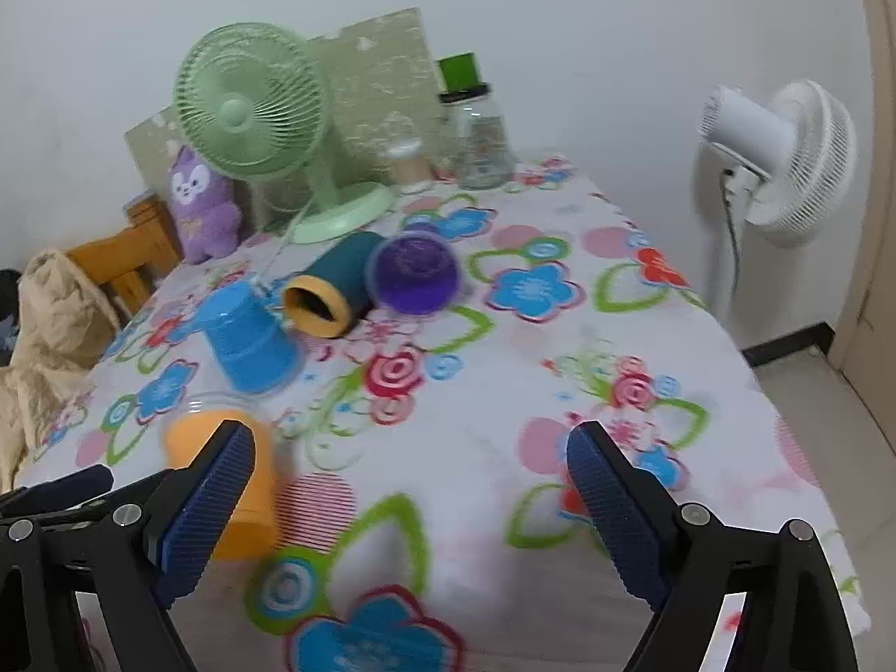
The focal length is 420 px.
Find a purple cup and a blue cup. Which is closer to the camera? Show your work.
Purple cup: at (414, 276), depth: about 35.7 cm
Blue cup: at (258, 356), depth: about 31.0 cm
Comparison: 31.0 < 35.7
Answer: blue cup
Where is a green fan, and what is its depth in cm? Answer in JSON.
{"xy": [250, 92], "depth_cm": 42.5}
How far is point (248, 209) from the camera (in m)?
0.728
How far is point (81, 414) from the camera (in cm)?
39.1
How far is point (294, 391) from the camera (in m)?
0.322
